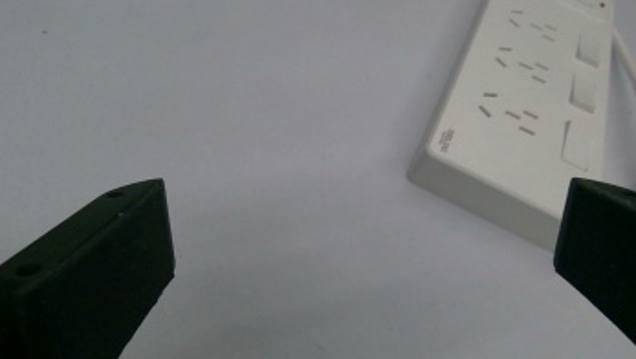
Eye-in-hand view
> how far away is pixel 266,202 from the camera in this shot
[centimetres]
I'd estimate 18.2cm.
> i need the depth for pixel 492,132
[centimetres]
It's roughly 19.2cm from the lens.
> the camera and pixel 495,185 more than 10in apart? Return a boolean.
False
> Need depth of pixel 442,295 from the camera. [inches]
Its depth is about 6.7in.
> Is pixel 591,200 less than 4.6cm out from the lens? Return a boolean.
False
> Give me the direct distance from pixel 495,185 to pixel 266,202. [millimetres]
Looks like 104mm.
